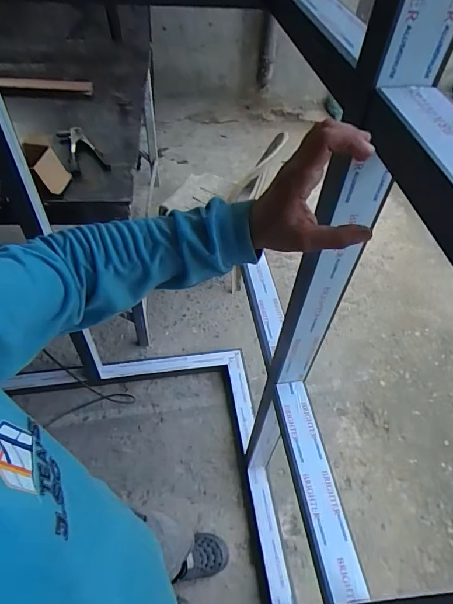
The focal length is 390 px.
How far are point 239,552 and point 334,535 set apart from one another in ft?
2.322

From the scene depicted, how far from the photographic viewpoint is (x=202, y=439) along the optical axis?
1524 mm

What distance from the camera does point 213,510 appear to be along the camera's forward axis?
1359 millimetres

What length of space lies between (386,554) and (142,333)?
1210 millimetres

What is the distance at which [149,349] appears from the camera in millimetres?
1739

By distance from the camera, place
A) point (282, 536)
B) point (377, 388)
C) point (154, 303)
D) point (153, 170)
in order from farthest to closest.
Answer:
point (153, 170) → point (154, 303) → point (377, 388) → point (282, 536)

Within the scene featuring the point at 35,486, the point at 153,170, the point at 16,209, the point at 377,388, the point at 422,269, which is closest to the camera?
the point at 35,486

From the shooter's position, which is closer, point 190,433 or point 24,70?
point 190,433

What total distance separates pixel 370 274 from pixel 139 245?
192.7 cm

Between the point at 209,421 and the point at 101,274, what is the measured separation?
1.251 metres

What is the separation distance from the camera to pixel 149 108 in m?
2.128

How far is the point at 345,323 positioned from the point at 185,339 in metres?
0.770

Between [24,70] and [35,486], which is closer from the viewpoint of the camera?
[35,486]

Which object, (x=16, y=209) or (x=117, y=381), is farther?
(x=117, y=381)

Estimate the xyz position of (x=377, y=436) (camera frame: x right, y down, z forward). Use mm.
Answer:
(606, 540, 1577)

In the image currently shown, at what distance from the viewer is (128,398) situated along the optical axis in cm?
158.4

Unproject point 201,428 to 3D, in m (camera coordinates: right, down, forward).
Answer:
(-0.100, 0.499, 1.550)

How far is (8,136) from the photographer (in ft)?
2.705

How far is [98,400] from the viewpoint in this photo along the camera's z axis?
60.93 inches

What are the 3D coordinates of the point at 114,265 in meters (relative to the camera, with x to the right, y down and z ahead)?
(-0.121, -0.039, 0.424)

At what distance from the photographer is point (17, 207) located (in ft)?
3.764

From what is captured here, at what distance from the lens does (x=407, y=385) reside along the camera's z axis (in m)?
1.725

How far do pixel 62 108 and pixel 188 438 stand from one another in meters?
1.420
